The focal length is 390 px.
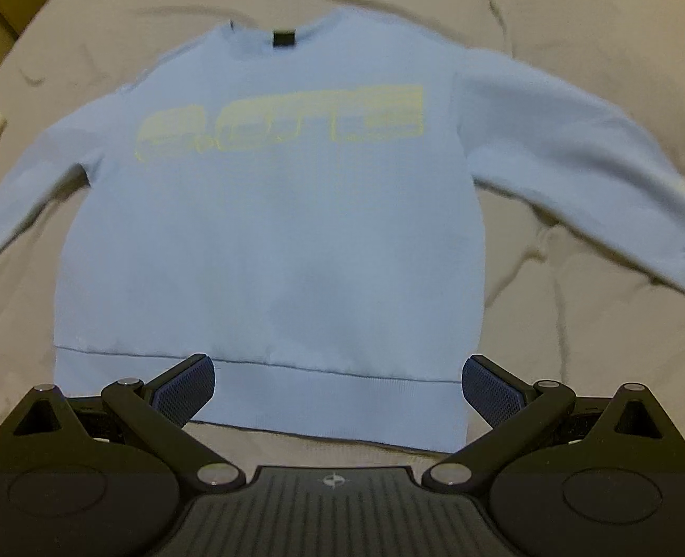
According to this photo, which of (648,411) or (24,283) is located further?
(24,283)

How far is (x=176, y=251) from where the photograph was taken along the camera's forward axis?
1.210ft

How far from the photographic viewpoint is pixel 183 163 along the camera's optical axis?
16.27 inches

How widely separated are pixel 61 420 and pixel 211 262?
307 mm

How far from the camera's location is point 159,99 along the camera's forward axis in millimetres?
463

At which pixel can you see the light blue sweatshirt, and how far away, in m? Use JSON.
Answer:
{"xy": [276, 229], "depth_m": 0.367}

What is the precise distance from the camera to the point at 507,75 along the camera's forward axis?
1.273 ft

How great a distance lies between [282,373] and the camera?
1.027ft

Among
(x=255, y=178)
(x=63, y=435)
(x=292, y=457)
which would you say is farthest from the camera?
(x=255, y=178)

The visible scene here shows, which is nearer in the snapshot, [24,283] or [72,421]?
[72,421]

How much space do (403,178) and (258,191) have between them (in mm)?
146

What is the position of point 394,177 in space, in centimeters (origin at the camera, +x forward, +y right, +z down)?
(37.2, 5.1, -9.9)

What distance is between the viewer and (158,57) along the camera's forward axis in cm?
49.5

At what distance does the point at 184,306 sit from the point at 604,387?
1.311 ft

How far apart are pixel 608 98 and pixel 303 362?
45.1 cm

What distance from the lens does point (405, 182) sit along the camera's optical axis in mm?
368

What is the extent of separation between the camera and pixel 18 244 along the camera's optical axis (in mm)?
416

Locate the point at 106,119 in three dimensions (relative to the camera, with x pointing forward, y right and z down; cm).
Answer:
(46.3, -34.5, -23.1)
